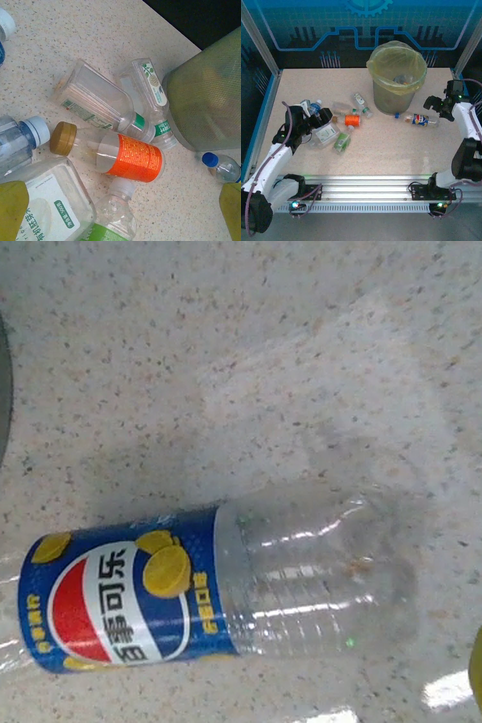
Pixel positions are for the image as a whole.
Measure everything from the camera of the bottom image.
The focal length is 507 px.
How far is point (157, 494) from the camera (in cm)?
23.3
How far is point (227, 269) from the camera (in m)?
0.223
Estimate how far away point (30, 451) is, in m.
0.247
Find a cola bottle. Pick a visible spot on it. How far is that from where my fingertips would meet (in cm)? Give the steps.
Where the fingertips would meet: at (219, 649), depth ≈ 9.3 cm
Cola bottle: at (171, 593), depth ≈ 16.9 cm
Forward = object depth - fingertip depth = 16.9 - 9.3 = 7.6 cm
Right of the fingertips ≈ -1.5 cm
Down from the fingertips ≈ 0.9 cm
Straight-line distance = √(forward² + right² + down²) = √(7.6² + (-1.5)² + 0.9²) = 7.8 cm
